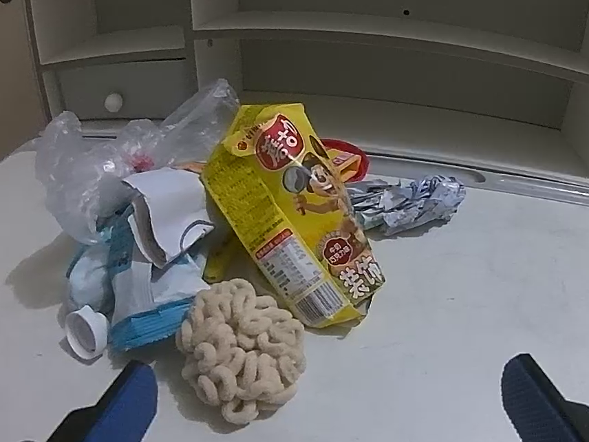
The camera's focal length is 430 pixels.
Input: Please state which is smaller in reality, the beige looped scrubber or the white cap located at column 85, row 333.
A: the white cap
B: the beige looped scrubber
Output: A
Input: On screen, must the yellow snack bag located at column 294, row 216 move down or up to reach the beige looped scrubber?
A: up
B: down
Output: B
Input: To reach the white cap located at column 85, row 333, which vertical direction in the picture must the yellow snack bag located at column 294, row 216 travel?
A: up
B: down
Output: B
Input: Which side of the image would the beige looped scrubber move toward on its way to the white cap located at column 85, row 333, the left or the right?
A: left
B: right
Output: A
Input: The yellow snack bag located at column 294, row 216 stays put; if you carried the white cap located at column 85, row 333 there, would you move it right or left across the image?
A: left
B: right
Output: B
